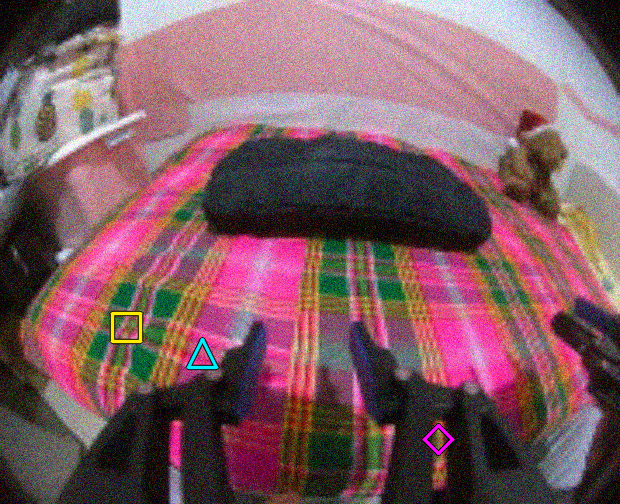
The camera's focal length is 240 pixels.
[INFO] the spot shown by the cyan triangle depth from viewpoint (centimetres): 20.4
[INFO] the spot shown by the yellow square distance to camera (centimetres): 20.9
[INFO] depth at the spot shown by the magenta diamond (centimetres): 14.7
